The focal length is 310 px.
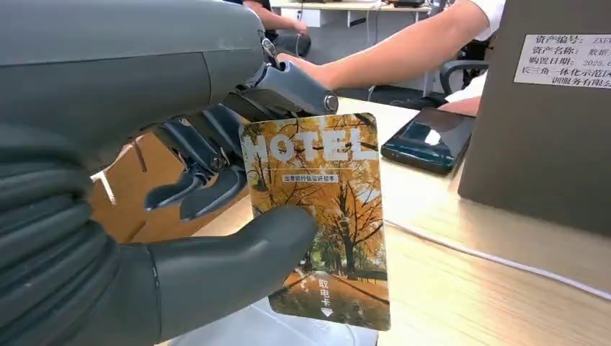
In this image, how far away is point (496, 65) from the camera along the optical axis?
0.668 feet

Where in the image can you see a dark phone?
[428,139]
